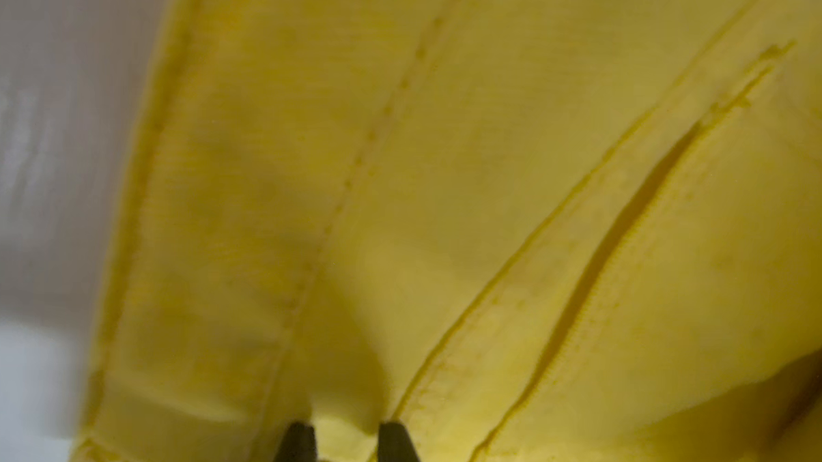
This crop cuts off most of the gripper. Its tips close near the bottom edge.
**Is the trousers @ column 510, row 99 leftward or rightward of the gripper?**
Right!

